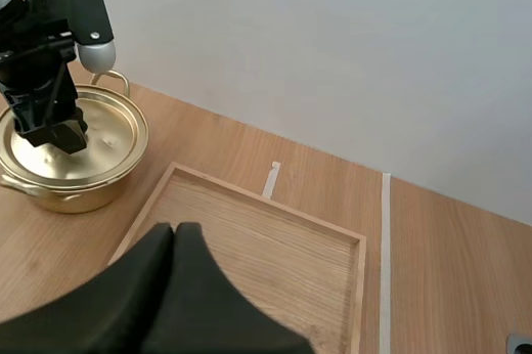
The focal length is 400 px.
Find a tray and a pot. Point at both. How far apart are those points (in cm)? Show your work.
Tray: at (297, 264), depth ≈ 45.1 cm
Pot: at (83, 180), depth ≈ 40.1 cm
Difference in the image plane ≈ 24.8 cm
Depth difference = 45.1 − 40.1 = 5.0 cm
Distance = √(difference in the image plane² + depth difference²) = √(24.8² + 5.0²) = 25.3 cm
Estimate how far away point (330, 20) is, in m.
0.479
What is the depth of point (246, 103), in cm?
60.0
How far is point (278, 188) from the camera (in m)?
0.540
